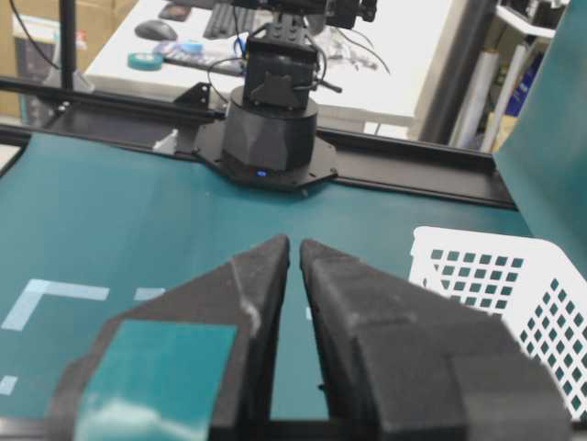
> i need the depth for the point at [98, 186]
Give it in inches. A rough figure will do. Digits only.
28
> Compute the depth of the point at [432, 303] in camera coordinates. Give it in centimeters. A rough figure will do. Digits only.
10
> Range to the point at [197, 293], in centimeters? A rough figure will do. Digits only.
10
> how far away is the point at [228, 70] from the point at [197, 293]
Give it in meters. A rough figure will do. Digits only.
1.19
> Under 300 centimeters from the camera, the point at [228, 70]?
Yes.
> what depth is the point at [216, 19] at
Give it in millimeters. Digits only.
1543
